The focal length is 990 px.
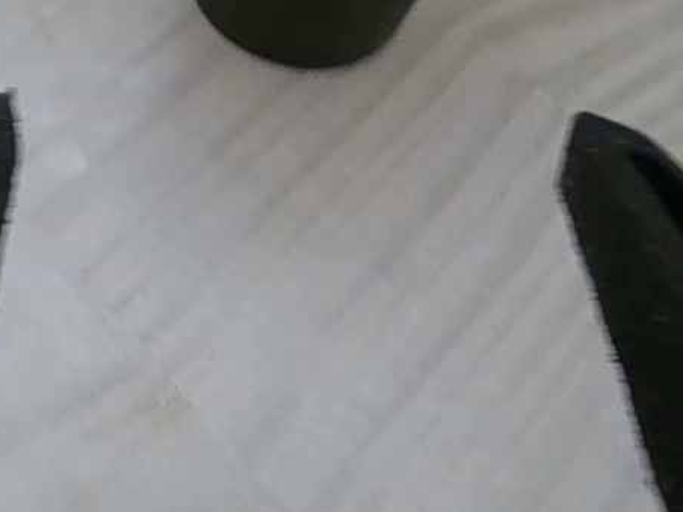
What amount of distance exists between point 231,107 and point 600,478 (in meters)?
0.13

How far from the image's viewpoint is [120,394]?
0.22 m

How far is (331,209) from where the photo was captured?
0.26 meters

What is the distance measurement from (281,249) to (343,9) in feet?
0.21

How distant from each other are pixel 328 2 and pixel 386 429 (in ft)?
0.34

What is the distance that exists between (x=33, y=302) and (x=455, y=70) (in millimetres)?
141

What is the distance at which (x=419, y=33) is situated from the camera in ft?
0.96

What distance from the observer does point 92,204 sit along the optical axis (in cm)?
23.5

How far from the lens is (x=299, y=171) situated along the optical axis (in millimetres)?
258

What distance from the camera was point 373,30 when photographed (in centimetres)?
26.2

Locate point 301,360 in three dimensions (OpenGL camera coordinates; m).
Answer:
(-0.010, -0.024, -0.232)

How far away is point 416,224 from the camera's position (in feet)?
0.85

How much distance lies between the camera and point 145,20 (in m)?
0.27

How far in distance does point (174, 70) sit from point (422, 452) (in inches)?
4.65

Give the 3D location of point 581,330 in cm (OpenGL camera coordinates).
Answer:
(5.9, -1.8, -26.0)

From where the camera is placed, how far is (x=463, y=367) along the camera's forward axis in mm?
245

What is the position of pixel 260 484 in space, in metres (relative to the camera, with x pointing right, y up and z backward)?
(-0.018, -0.049, -0.216)

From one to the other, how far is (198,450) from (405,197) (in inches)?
3.51
